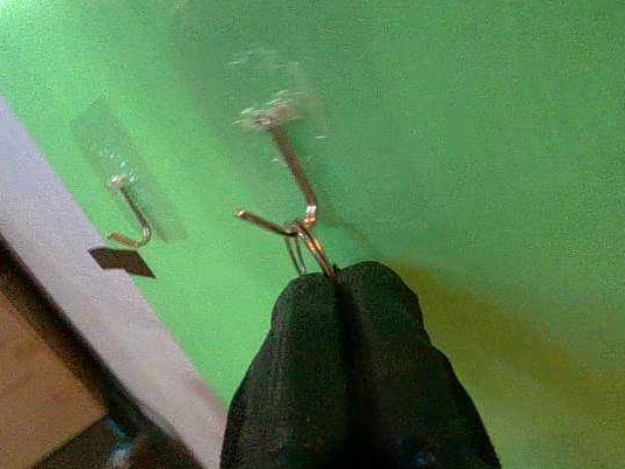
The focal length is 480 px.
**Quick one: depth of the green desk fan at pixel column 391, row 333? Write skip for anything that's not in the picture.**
skip

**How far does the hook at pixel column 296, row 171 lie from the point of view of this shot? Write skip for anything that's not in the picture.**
Approx. 9.7 centimeters.

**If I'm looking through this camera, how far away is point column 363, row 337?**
Approx. 7.4 centimeters.

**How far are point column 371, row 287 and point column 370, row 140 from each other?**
Approx. 2.6 centimeters.

